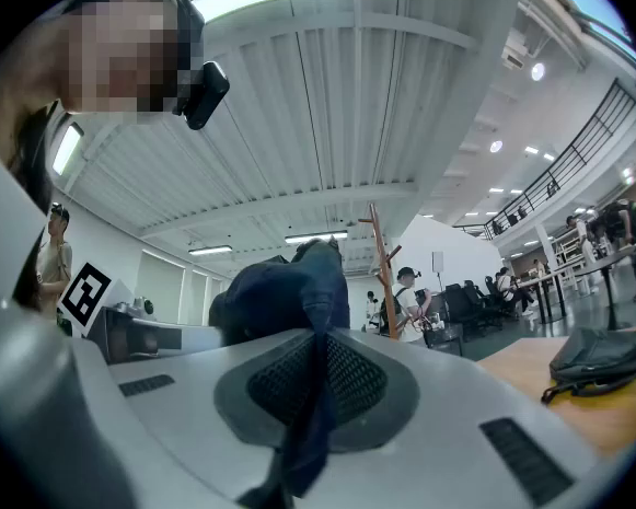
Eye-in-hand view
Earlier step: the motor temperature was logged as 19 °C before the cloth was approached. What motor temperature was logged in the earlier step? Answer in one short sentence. The logged motor temperature was 19 °C.
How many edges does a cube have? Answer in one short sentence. A cube has 12 edges.
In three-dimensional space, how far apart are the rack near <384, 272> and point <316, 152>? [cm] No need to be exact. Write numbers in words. one hundred seventy-three centimetres
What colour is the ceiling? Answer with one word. White
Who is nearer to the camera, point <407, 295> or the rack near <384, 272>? the rack near <384, 272>
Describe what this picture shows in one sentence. A wide-angle view of a large white indoor space shows dark blue fabric in front of the camera, a wooden coat stand, several people, and an upper level with a railing.
